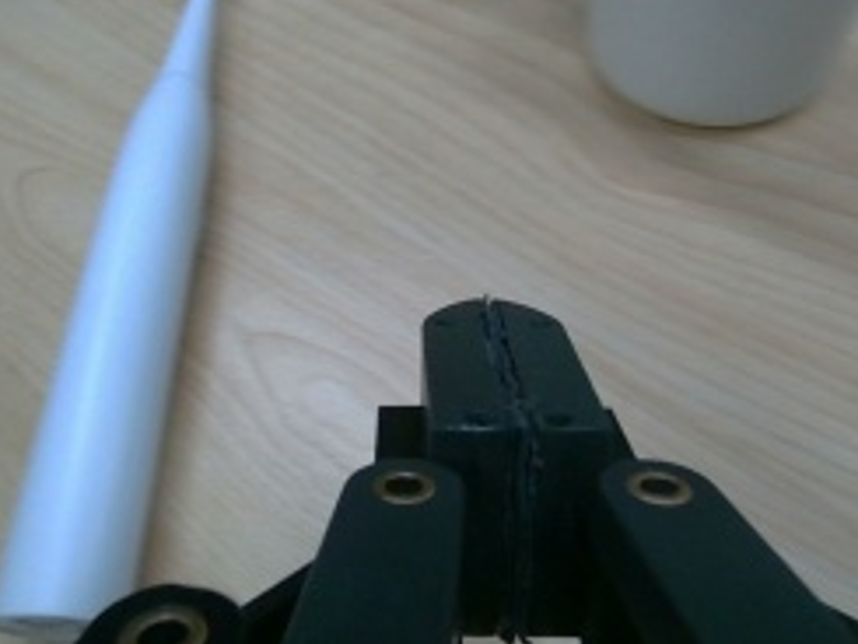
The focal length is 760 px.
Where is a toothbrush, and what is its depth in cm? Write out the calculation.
Location: (124, 344)
Edges: (84, 269), (189, 298)
Apparent size = √((189 − 84)² + (298 − 269)²) = 109 px
Real size ≈ 2.4 cm
Distance from the camera = focal length × real size / apparent size = 760 × 2.4 / 109 = 16.7 cm
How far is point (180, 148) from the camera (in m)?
0.199
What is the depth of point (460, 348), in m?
0.094
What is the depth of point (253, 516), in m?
0.160
